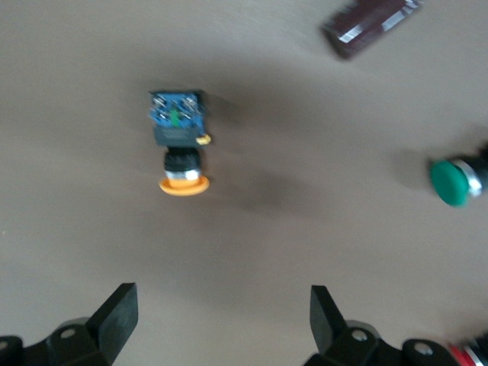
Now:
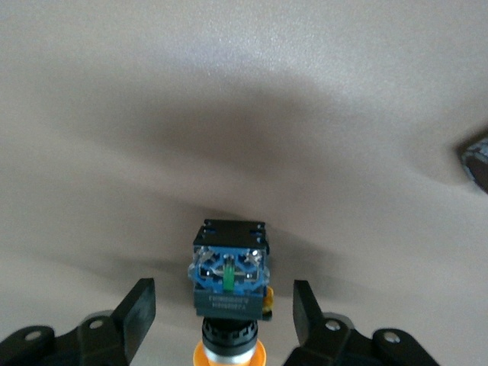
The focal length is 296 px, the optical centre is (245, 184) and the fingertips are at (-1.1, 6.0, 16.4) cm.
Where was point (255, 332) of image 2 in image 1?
[197, 158]
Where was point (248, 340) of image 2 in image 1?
[193, 163]
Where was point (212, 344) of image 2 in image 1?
[169, 166]
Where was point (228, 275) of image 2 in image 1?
[174, 115]
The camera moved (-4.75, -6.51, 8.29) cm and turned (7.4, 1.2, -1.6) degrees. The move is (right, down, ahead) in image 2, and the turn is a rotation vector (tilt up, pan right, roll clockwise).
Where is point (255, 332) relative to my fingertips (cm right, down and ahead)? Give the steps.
Same point in image 1: (197, 158)
Lens distortion: small
With the camera's turn undone = (197, 158) rotated by (-7.4, -1.2, 1.6) degrees = (191, 195)
Parallax in y = 195 - 332 = -137 px
Pixels from centre = 195 - 184 = 11 px
Depth = (focal length * move down - pixels from centre * move ahead) / parallax = (296 * (-6.51) - 11 * 8.29) / (-137) = (-1926.96 - 91.19) / (-137) = -2018.15 / (-137) = 14.7 cm
Right of the camera = (x - centre x) * depth / focal length = (255 - 245) * 14.7 / 296 = 0.5 cm
Down from the camera = (y - centre y) * depth / focal length = (332 - 184) * 14.7 / 296 = 7.3 cm
Offset = (right, down, depth) - fingertips = (0.5, 7.3, 14.7) - (-1.1, 6.0, 16.4) = (1.6, 1.3, -1.7) cm
If I closed now, would that point be between the fingertips? maybe
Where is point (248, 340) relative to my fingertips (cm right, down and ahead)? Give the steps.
Same point in image 1: (193, 163)
Lens distortion: small
With the camera's turn undone = (193, 163) rotated by (-7.4, -1.2, 1.6) degrees = (187, 200)
Parallax in y = 200 - 340 = -140 px
Pixels from centre = 200 - 184 = 16 px
Depth = (focal length * move down - pixels from centre * move ahead) / parallax = (296 * (-6.51) - 16 * 8.29) / (-140) = (-1926.96 - 132.64) / (-140) = -2059.6 / (-140) = 14.7 cm
Right of the camera = (x - centre x) * depth / focal length = (248 - 245) * 14.7 / 296 = 0.1 cm
Down from the camera = (y - centre y) * depth / focal length = (340 - 184) * 14.7 / 296 = 7.7 cm
Offset = (right, down, depth) - fingertips = (0.1, 7.7, 14.7) - (-1.1, 6.0, 16.4) = (1.2, 1.7, -1.7) cm
If I closed now, would that point be between the fingertips? maybe
